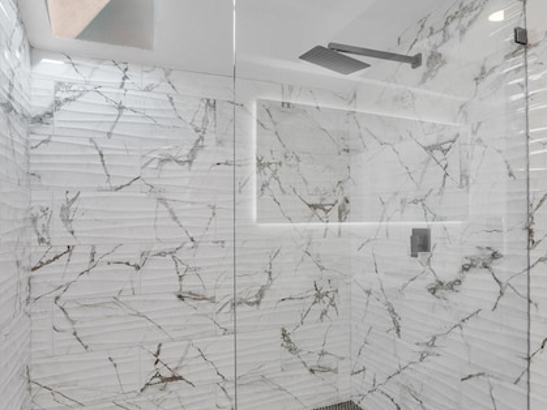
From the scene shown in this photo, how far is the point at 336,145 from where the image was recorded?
152cm

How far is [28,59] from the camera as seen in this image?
82.2 inches

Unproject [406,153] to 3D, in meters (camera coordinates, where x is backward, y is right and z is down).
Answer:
(-1.62, 0.52, -0.20)

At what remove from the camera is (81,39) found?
210 centimetres

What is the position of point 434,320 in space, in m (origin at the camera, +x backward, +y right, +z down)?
(-1.67, 0.66, 0.47)

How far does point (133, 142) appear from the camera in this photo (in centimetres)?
226

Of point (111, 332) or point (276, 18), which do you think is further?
point (111, 332)

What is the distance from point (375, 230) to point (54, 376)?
178 cm

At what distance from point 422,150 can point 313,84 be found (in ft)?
1.70

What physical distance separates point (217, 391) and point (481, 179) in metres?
1.56

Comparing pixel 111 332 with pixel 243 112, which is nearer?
pixel 243 112

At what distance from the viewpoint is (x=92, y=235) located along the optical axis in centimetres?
221

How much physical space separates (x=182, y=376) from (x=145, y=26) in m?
1.79

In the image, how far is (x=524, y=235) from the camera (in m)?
1.65

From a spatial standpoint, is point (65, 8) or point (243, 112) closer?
point (243, 112)

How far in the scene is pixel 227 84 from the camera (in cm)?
171

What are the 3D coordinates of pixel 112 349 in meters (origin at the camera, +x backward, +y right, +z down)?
(-2.20, -0.85, 0.77)

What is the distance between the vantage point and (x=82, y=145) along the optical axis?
222 cm

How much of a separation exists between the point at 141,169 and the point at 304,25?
121 centimetres

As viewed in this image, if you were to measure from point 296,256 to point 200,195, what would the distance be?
0.79 m

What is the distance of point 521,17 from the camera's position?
5.56 feet
